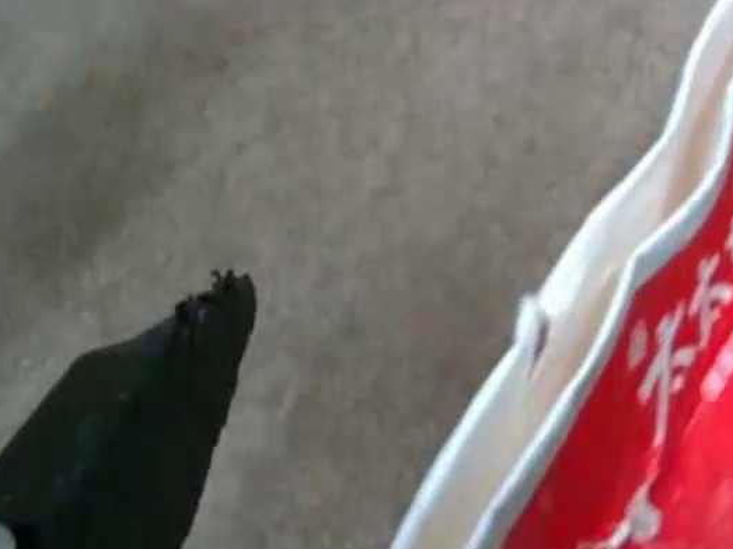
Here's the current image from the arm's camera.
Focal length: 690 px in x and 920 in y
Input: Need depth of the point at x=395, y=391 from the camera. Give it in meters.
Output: About 0.215 meters
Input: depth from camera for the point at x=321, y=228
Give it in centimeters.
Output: About 25.1 centimeters
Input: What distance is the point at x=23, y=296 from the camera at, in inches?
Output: About 10.5 inches
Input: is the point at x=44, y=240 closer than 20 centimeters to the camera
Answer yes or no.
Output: No
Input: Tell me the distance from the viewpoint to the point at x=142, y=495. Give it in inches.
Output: About 3.8 inches
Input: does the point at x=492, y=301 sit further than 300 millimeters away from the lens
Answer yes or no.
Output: No
